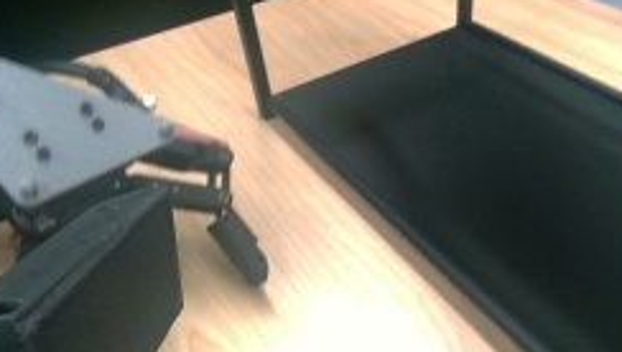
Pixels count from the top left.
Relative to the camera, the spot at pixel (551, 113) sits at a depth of twelve inches.
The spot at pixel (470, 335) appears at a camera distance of eight inches.
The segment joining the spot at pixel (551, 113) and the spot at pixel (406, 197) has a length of five inches.
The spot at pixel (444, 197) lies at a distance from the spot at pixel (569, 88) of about five inches.
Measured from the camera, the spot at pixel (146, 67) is seventeen inches away.
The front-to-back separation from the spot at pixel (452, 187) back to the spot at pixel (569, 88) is two inches.
